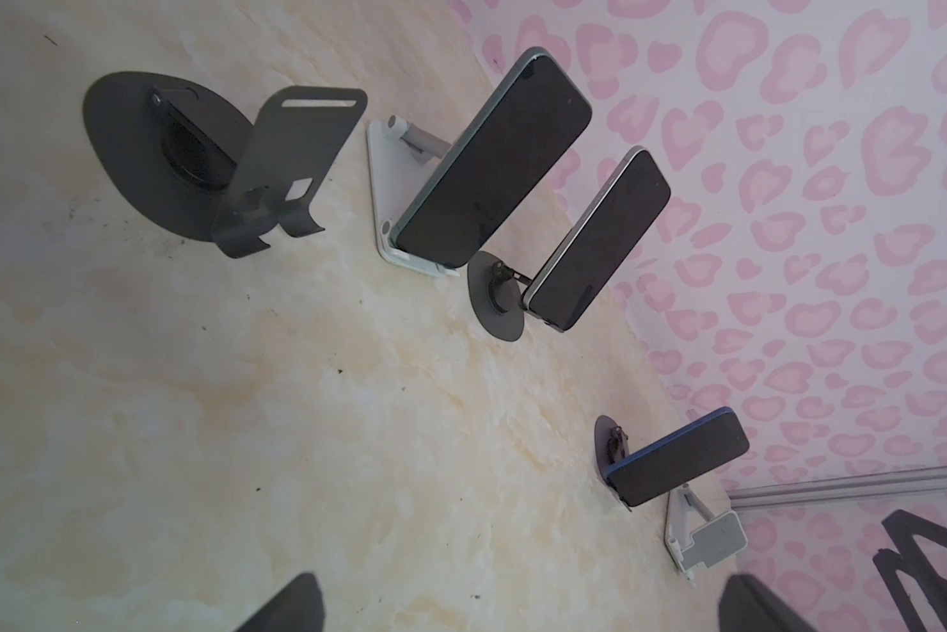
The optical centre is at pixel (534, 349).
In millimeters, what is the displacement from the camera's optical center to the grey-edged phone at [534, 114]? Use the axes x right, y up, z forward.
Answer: (9, 135, 261)
